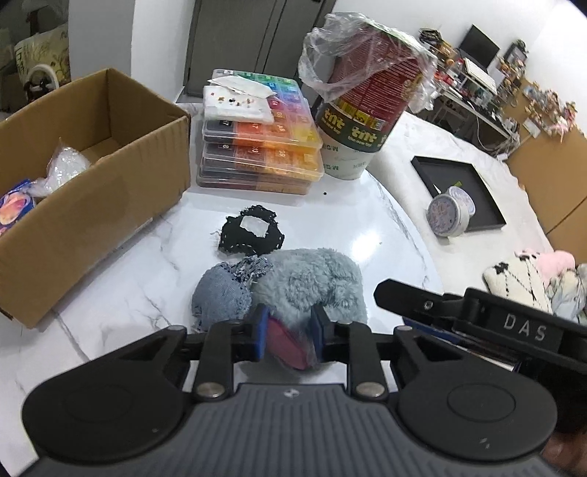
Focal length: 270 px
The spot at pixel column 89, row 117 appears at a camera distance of 22 cm.
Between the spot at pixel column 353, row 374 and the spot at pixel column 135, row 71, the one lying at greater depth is the spot at pixel column 135, row 71.
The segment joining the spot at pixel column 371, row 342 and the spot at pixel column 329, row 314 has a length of 9 cm.
